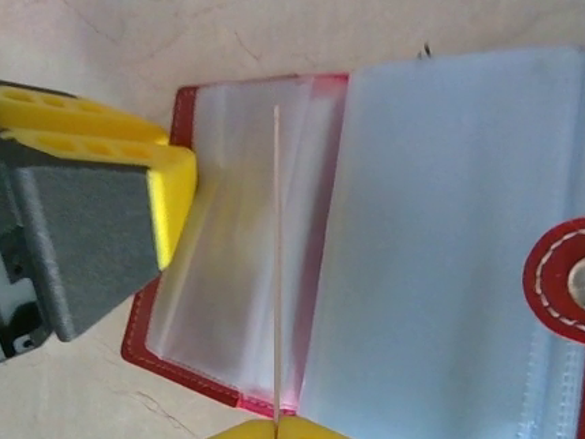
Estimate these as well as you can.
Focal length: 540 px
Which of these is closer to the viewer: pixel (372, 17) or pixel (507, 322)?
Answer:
Pretty sure it's pixel (507, 322).
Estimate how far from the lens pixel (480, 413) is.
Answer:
Its depth is about 0.119 m.
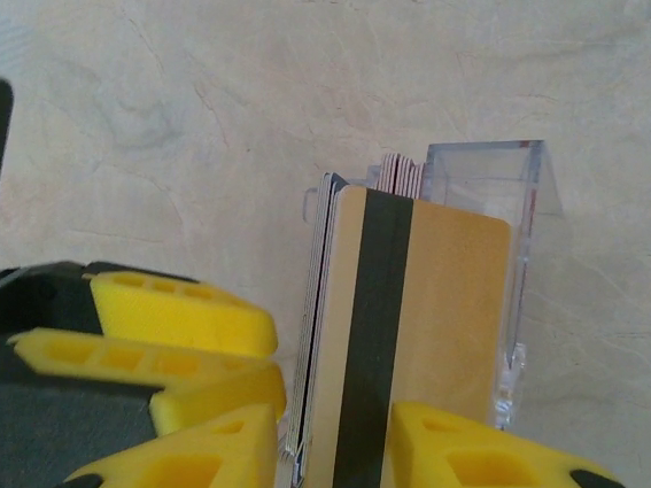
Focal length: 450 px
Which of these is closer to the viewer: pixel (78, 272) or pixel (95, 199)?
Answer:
Pretty sure it's pixel (78, 272).
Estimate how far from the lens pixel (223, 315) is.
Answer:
Its depth is about 0.153 m.
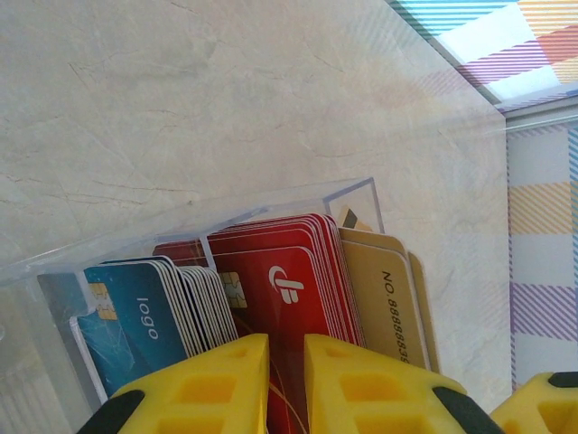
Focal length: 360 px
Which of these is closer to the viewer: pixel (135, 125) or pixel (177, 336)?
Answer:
Pretty sure it's pixel (177, 336).
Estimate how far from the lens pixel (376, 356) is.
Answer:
Its depth is about 0.074 m.
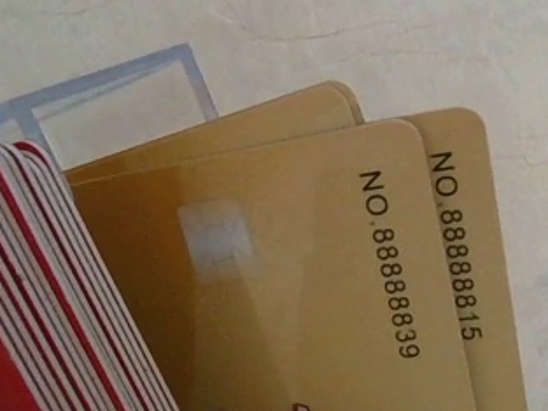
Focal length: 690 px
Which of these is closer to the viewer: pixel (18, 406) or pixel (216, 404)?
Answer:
Pretty sure it's pixel (18, 406).
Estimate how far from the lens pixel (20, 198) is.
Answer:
Its depth is about 0.076 m.
